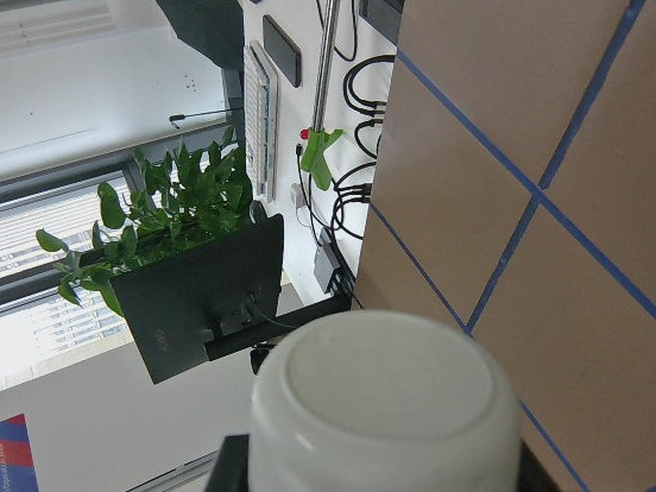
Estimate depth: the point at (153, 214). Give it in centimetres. 299.3 cm, roughly.
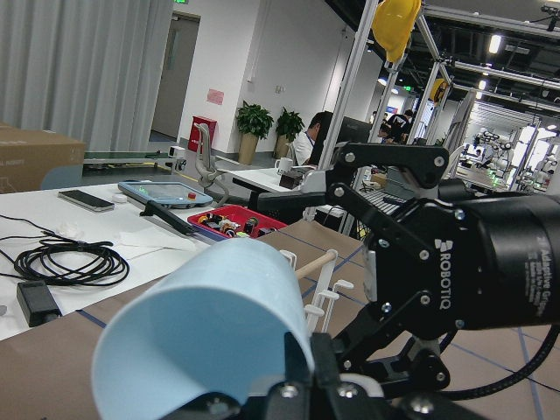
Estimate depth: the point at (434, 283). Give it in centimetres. 22.2 cm, roughly.
